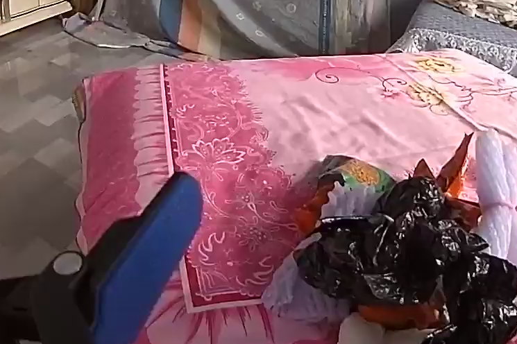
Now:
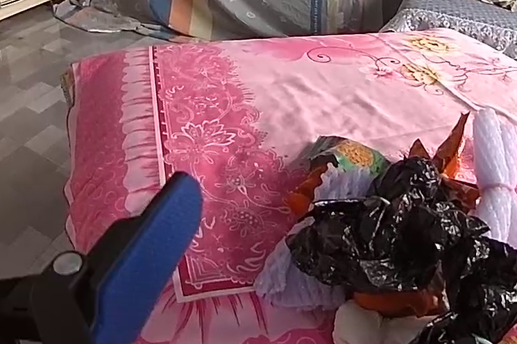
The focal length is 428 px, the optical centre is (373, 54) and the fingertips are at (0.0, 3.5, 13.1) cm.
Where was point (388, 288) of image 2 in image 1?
[391, 301]
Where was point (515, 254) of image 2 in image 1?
[514, 270]
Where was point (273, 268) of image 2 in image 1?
[281, 282]
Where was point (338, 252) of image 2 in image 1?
[343, 267]
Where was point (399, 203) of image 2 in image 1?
[402, 220]
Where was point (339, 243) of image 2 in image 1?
[345, 257]
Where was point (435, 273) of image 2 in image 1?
[436, 288]
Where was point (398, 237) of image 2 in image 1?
[401, 253]
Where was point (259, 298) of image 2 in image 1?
[266, 310]
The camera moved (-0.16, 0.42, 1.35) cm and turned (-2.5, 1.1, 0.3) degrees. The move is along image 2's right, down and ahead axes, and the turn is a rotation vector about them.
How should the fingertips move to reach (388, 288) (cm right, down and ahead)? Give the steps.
Match in image 1: (391, 301)
Lens distortion: too large to triangulate
Depth ≈ 21.2 cm
Right of the camera ≈ 0.8 cm
Down from the camera ≈ 13.0 cm
From the fingertips = (right, down, depth) - fingertips = (0.8, 13.0, 21.2) - (0.0, 3.5, 13.1) = (0.8, 9.5, 8.1) cm
Would the fingertips close on that exact spot? no
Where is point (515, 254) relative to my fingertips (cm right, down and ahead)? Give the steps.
Match in image 1: (514, 270)
Lens distortion: too large to triangulate
Depth ≈ 24.6 cm
Right of the camera ≈ 9.3 cm
Down from the camera ≈ 13.0 cm
From the fingertips = (right, down, depth) - fingertips = (9.3, 13.0, 24.6) - (0.0, 3.5, 13.1) = (9.3, 9.5, 11.5) cm
Would the fingertips close on that exact spot? no
